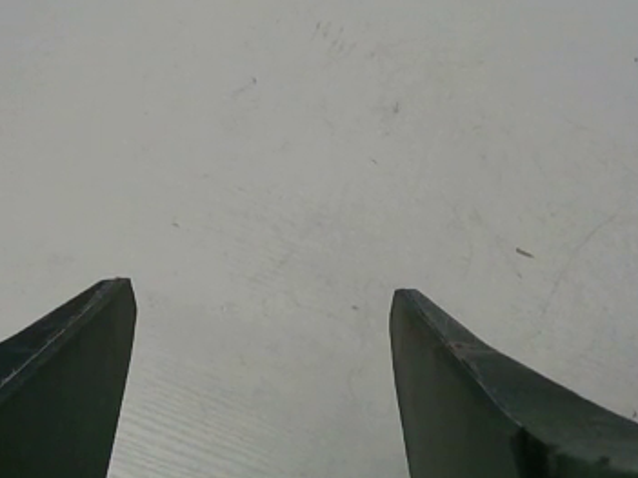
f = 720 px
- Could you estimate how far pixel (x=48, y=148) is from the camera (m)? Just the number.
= 0.389
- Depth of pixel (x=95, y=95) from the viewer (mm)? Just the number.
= 412
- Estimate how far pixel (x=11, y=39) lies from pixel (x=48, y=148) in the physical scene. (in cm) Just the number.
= 7.8
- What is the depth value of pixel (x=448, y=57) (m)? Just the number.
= 0.507
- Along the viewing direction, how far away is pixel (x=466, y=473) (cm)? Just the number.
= 8.9
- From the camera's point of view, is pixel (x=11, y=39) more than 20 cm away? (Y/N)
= Y
